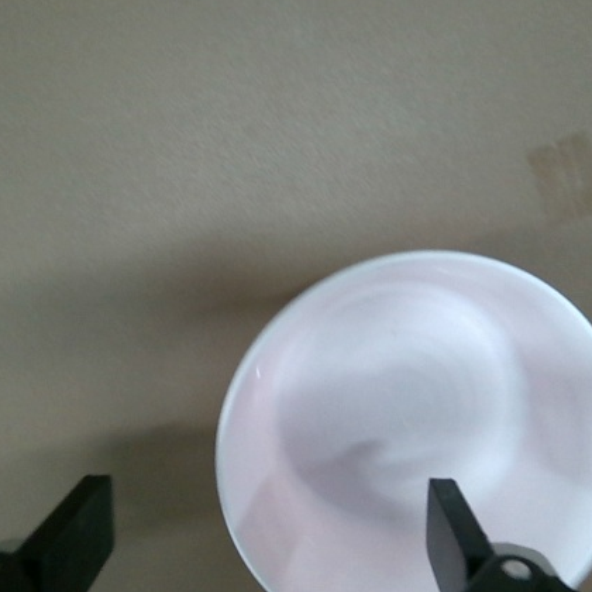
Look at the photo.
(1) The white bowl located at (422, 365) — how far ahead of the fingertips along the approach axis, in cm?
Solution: That'd be 3.2 centimeters.
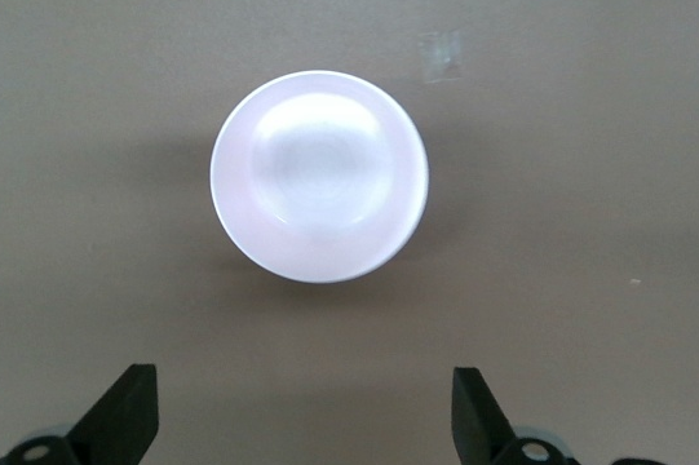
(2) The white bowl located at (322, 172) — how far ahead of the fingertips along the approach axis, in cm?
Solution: That'd be 16.6 centimeters.
